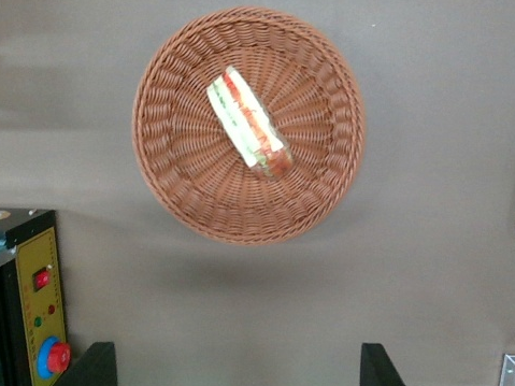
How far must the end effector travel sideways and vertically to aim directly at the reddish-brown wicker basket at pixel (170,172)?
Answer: 125 millimeters left, 43 millimeters up
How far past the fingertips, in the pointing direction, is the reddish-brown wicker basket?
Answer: 418 millimeters
